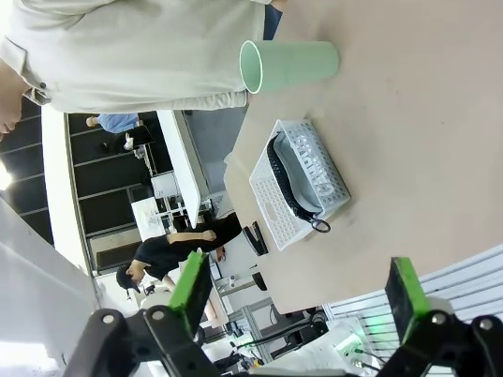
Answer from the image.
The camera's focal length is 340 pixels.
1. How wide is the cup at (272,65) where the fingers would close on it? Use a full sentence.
The physical width of the cup at (272,65) comes out to 0.066 m.
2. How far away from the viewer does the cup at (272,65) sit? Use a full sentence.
The cup at (272,65) has a depth from the camera of 0.470 m.
